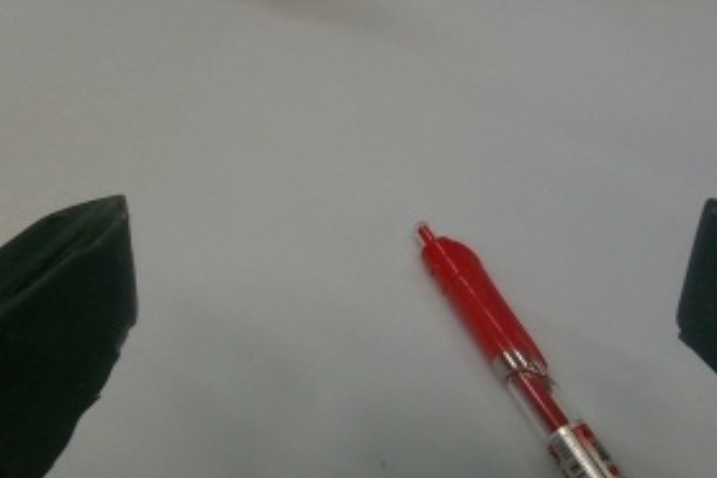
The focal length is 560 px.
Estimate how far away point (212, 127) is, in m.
0.243
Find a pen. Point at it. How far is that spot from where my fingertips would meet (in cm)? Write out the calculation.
Where the fingertips would meet: pixel (392, 230), depth ≈ 11.2 cm
Pen: pixel (504, 348), depth ≈ 15.7 cm
Forward = object depth − fingertip depth = 15.7 − 11.2 = 4.5 cm
Right of the fingertips ≈ 3.6 cm
Down from the fingertips ≈ 3.7 cm
Straight-line distance = √(forward² + right² + down²) = √(4.5² + 3.6² + 3.7²) = 6.8 cm
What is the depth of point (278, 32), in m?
0.304
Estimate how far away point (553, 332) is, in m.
0.170
